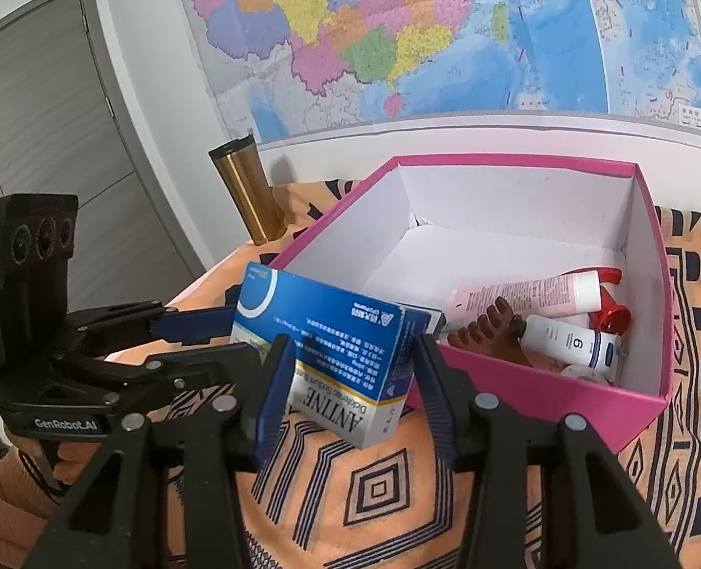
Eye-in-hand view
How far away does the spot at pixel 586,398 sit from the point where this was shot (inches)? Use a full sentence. The spot at pixel 586,398 appears at a camera distance of 4.1 inches.
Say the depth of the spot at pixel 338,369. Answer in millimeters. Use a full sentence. The spot at pixel 338,369 has a depth from the camera of 125 millimeters.
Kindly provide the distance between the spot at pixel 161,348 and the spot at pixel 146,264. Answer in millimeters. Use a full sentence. In the real scene, the spot at pixel 161,348 and the spot at pixel 146,264 are separated by 1087 millimeters, point to point.
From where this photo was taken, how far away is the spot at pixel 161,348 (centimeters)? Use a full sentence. The camera sees the spot at pixel 161,348 at a depth of 39.5 centimeters.
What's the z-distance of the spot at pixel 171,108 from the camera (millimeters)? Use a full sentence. The camera sees the spot at pixel 171,108 at a depth of 809 millimeters.
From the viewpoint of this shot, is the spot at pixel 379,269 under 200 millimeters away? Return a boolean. false
